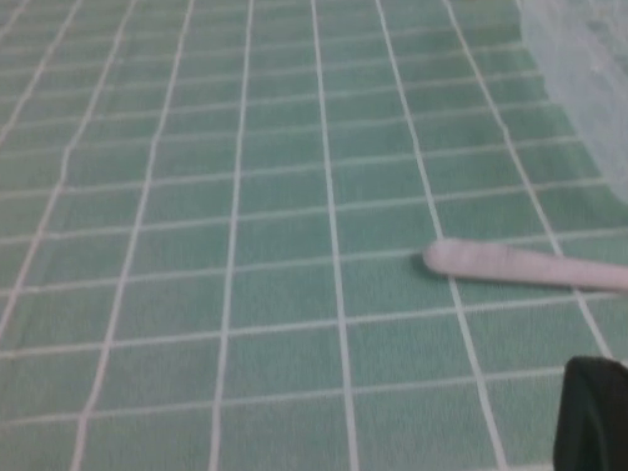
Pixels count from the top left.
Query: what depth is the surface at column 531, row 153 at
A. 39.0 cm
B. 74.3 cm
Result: A. 39.0 cm
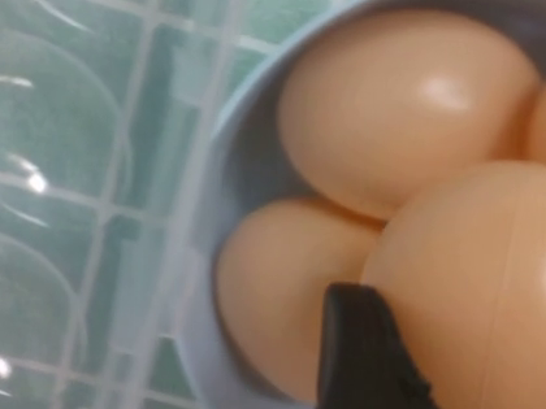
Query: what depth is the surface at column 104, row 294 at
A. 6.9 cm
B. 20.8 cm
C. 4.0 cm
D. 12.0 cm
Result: B. 20.8 cm
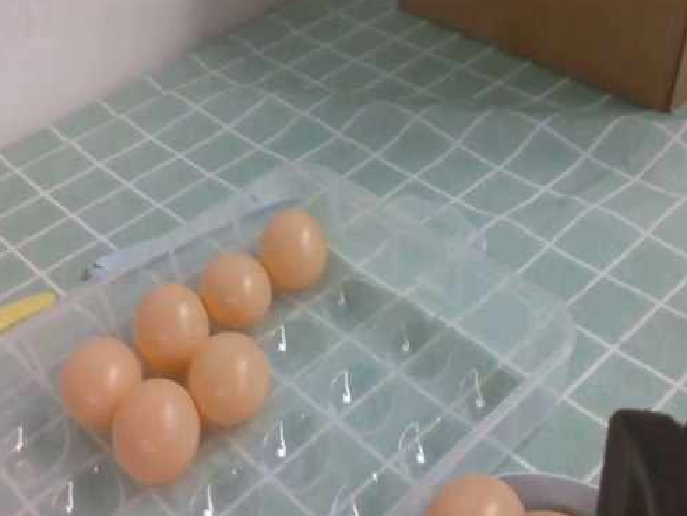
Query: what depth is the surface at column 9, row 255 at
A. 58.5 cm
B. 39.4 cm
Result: A. 58.5 cm
